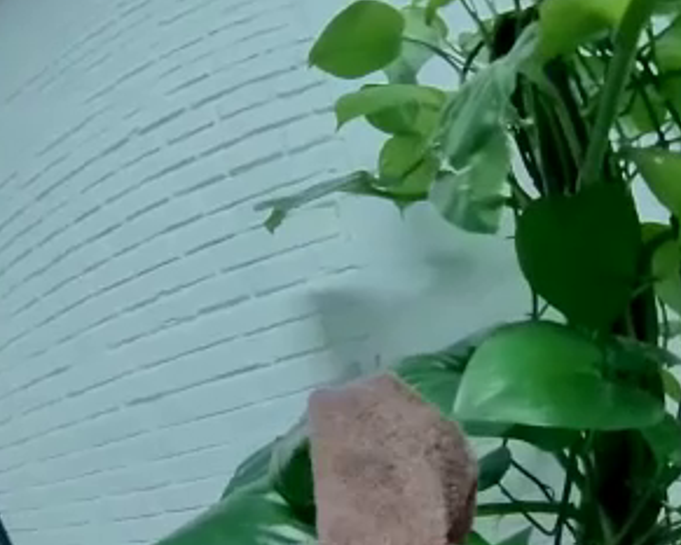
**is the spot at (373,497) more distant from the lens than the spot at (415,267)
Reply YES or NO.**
NO

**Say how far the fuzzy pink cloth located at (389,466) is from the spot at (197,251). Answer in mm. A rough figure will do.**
about 696 millimetres

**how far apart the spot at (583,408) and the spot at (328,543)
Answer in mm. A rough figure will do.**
about 100 millimetres

